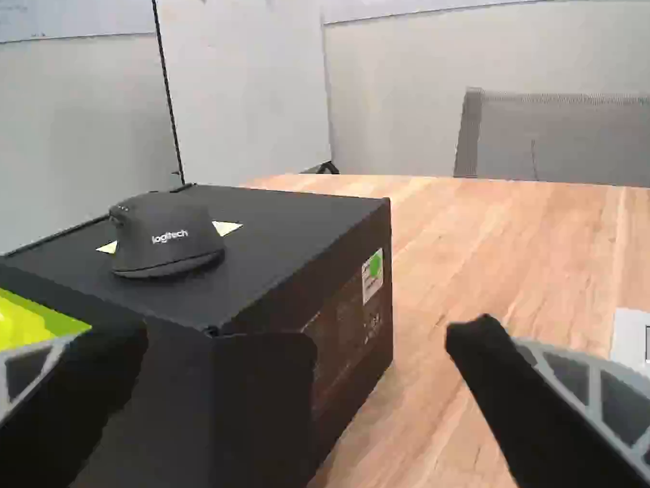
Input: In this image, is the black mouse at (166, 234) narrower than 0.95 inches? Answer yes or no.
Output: No
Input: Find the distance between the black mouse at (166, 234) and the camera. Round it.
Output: 10 inches
